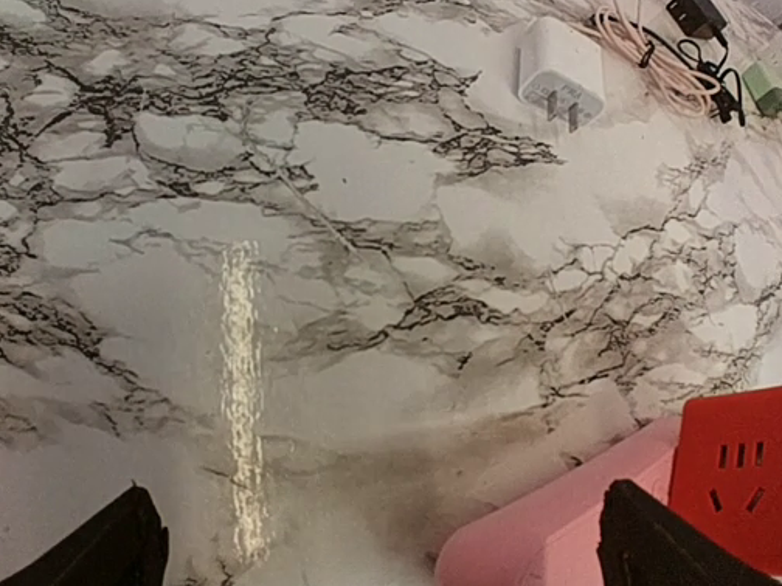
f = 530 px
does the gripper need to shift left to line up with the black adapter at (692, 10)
no
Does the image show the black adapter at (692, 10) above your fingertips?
Yes.
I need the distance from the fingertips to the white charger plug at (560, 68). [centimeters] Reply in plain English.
roughly 20.5 cm
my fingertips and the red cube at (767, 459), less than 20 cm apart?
yes
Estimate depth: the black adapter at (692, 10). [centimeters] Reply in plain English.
The depth is 34.9 cm.
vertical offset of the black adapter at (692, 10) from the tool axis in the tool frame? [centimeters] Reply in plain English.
Around 12.2 cm up, I think.
